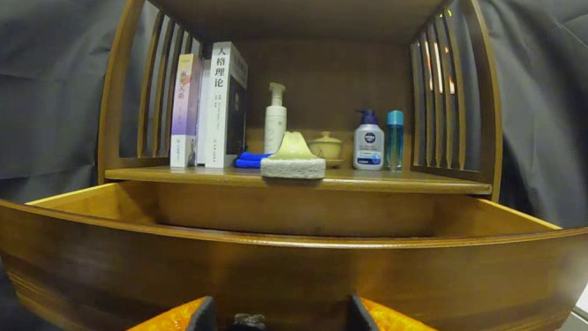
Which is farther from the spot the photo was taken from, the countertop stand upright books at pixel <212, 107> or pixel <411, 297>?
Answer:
The countertop stand upright books at pixel <212, 107>
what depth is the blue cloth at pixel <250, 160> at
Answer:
0.525m
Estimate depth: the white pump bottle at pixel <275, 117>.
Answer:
0.582m
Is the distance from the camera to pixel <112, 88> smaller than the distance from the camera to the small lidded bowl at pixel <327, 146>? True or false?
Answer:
True
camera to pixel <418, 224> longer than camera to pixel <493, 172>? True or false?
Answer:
True
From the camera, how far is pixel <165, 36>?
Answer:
0.507m
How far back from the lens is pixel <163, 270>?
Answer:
0.141m
